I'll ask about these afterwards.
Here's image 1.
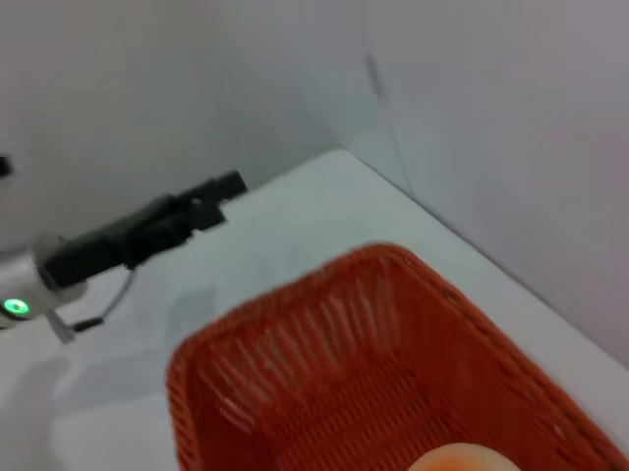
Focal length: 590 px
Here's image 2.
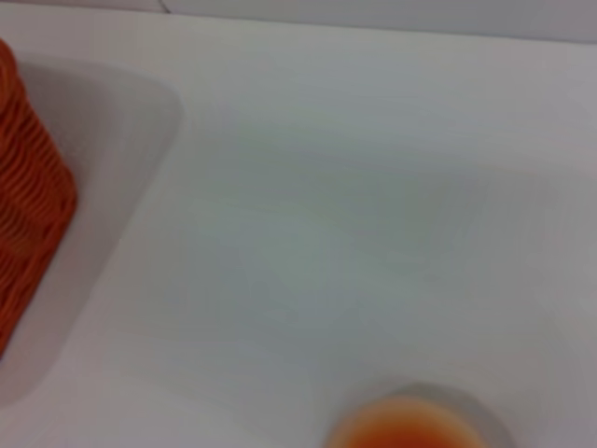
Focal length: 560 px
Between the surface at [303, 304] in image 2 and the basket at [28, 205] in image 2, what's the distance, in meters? 0.152 m
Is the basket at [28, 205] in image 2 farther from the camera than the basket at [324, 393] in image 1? nope
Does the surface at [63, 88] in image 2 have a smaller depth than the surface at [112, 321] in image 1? yep
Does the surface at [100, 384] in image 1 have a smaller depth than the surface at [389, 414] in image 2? nope
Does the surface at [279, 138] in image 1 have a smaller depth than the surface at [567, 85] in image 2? nope
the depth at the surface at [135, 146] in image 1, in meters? 0.877 m
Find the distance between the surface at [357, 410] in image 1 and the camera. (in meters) 0.485 m
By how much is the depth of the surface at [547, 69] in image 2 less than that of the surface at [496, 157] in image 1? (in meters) 0.176 m
